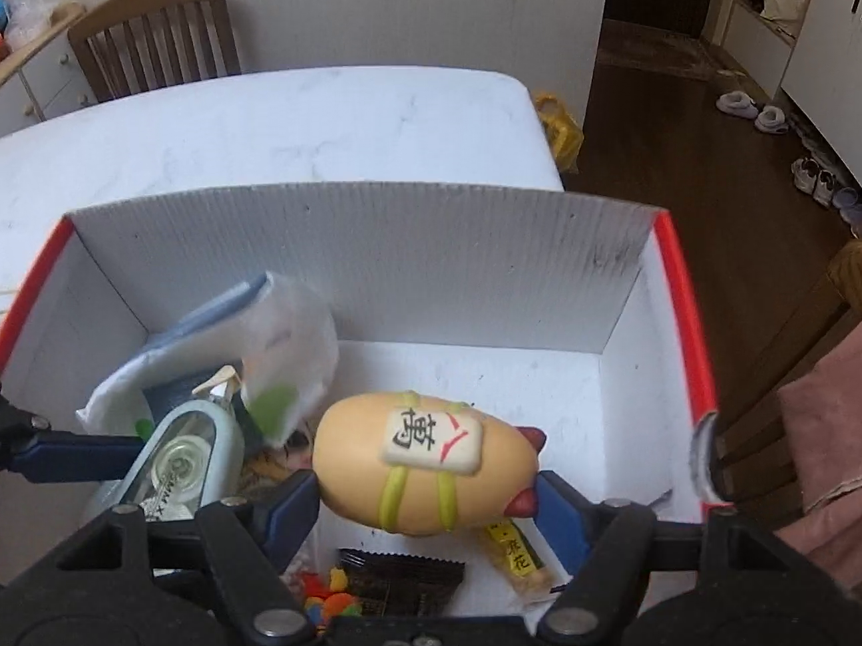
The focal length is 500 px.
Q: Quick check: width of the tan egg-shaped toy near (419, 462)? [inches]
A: 1.6 in
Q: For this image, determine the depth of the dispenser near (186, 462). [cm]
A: 16.2 cm
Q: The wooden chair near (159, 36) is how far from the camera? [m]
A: 0.888 m
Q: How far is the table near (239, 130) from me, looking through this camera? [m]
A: 0.395 m
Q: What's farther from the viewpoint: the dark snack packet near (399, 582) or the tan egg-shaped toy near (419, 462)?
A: The dark snack packet
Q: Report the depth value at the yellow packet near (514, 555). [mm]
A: 196 mm
